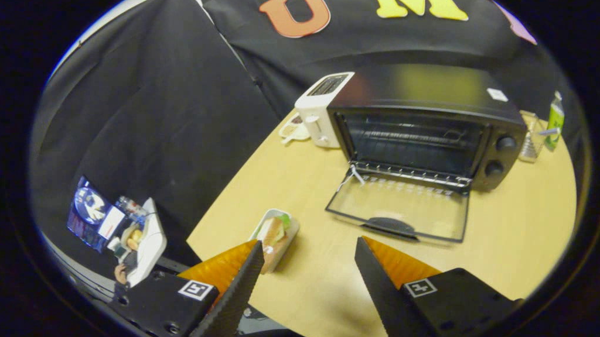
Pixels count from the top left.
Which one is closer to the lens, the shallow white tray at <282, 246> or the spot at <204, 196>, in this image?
shallow white tray at <282, 246>
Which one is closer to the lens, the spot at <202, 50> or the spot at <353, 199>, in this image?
spot at <353, 199>
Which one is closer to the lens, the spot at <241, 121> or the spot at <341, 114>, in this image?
spot at <341, 114>
